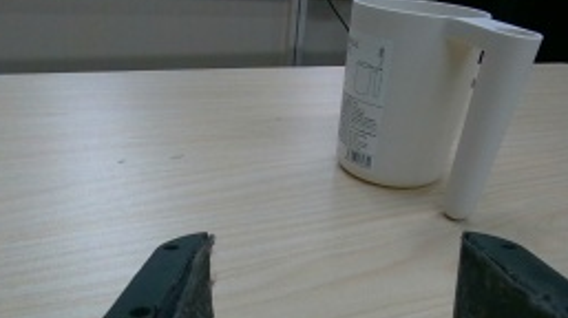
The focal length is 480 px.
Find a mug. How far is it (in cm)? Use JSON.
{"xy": [438, 60], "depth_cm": 23.5}
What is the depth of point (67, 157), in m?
0.273
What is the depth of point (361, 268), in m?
0.210
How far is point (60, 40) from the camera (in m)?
1.300
